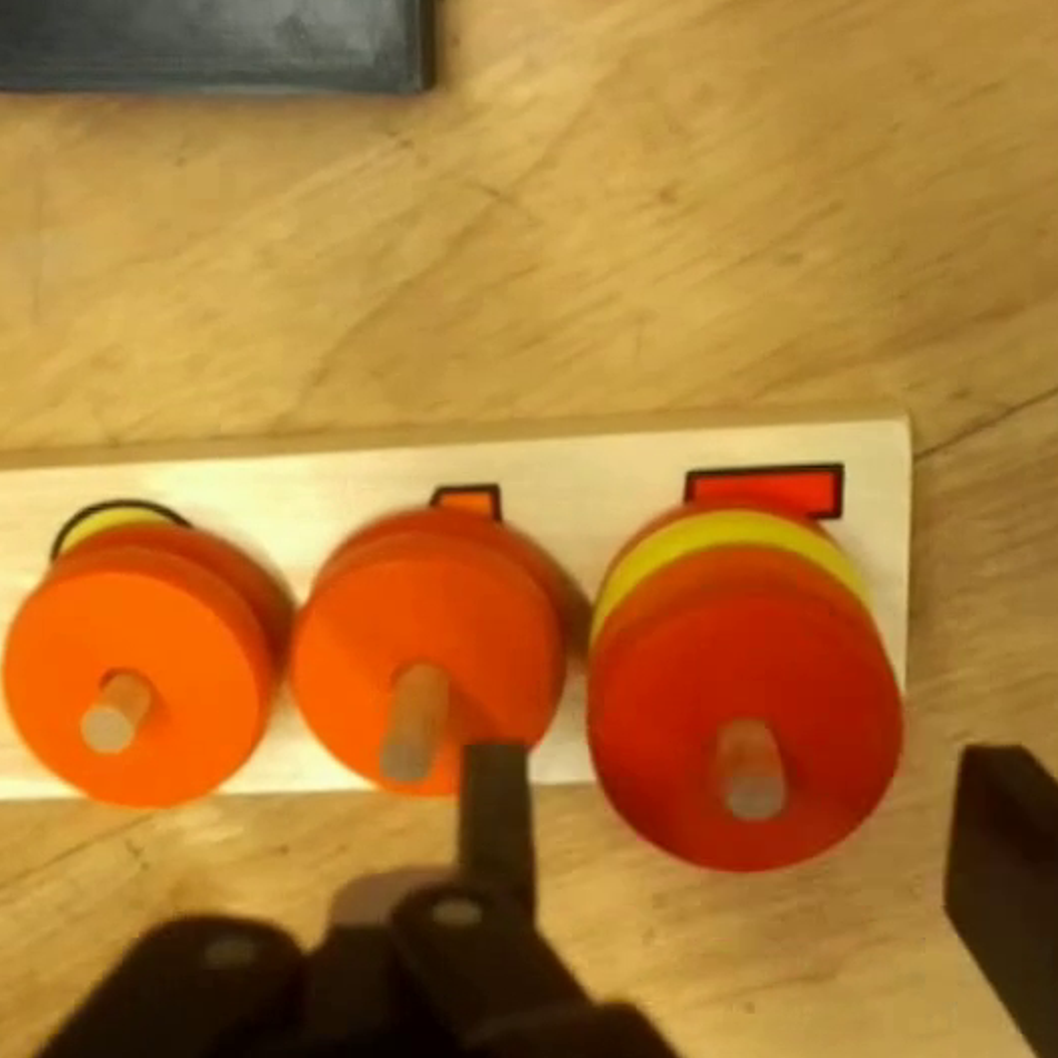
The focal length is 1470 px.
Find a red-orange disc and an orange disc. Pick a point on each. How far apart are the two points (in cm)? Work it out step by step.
Red-orange disc: at (436, 599), depth ~ 18.9 cm
Orange disc: at (131, 609), depth ~ 19.2 cm
Offset in the image plane ~ 4.0 cm
Depth offset = 19.2 - 18.9 = 0.3 cm
Straight-line distance = sqrt(offset in the image plane**2 + depth offset**2) = sqrt(4.0**2 + 0.3**2) = 4.0 cm
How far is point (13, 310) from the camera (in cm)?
20.8
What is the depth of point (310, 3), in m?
0.176
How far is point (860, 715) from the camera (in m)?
0.173
